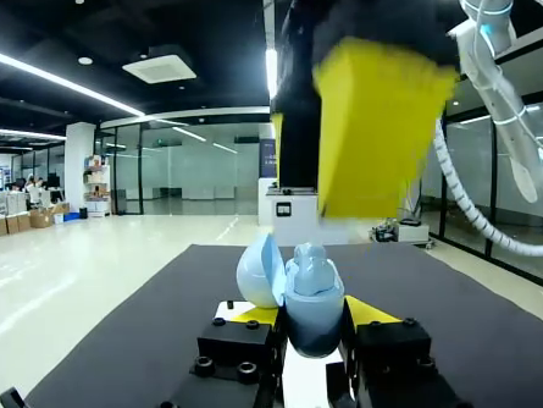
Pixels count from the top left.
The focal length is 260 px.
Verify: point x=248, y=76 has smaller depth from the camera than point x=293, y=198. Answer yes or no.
no
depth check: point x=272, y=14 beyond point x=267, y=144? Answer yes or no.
no
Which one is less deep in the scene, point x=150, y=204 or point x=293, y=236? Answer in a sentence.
Between point x=293, y=236 and point x=150, y=204, the nearer to the camera turns out to be point x=293, y=236.
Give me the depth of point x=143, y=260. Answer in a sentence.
Judging by eye, point x=143, y=260 is 8.1 ft from the camera.
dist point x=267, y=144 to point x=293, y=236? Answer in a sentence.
A straight line from point x=267, y=144 to point x=293, y=236 would be 7.7 ft long.
